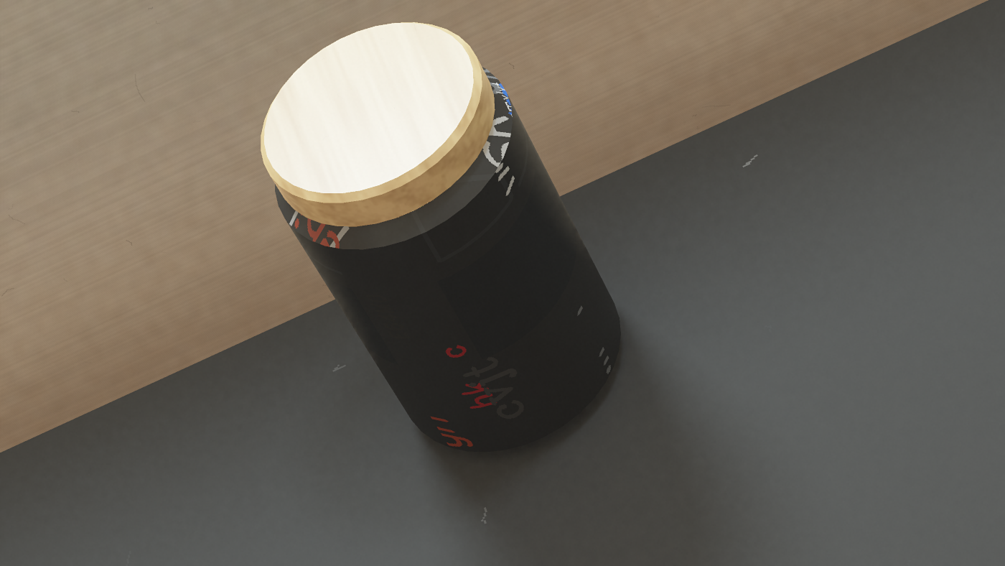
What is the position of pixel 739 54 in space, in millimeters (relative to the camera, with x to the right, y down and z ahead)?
(92, -88, 1072)

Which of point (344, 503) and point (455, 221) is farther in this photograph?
point (344, 503)

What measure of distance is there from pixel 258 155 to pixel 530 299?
0.223 meters

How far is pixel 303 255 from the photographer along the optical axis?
1087 millimetres

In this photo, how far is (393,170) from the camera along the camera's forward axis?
31.82 inches

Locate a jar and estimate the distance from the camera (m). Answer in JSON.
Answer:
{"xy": [441, 235], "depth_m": 0.820}

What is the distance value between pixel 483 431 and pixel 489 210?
9.3 cm

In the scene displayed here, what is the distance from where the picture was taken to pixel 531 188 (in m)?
0.843

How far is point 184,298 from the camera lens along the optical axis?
1.086m

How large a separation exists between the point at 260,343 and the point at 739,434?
18.9 centimetres

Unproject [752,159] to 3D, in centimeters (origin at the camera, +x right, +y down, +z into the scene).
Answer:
(8.5, -4.2, 94.5)

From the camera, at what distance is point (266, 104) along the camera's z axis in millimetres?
1029

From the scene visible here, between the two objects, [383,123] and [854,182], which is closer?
[383,123]

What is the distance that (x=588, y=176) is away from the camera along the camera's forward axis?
109.6 cm

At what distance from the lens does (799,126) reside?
947mm

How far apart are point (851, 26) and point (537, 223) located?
274 mm

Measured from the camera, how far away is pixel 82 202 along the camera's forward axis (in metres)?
1.040
